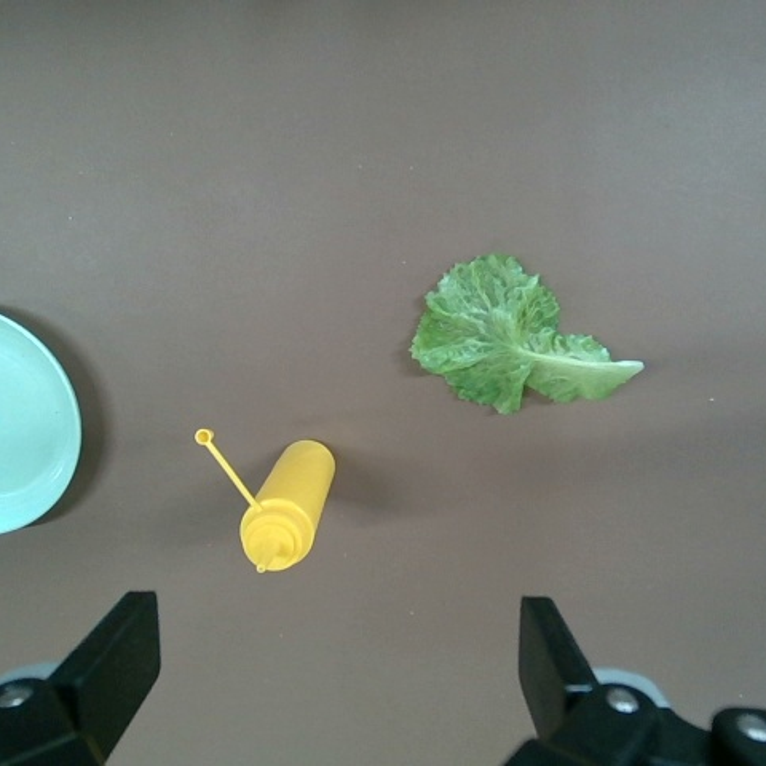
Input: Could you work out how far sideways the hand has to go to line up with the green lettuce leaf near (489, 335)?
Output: 9.6 cm to the right
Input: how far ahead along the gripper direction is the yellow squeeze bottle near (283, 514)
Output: 21.8 cm
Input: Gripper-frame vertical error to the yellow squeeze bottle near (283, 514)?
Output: 4.6 cm down
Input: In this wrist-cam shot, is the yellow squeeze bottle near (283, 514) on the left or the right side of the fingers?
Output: left
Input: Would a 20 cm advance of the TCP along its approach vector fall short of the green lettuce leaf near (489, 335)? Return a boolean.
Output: true
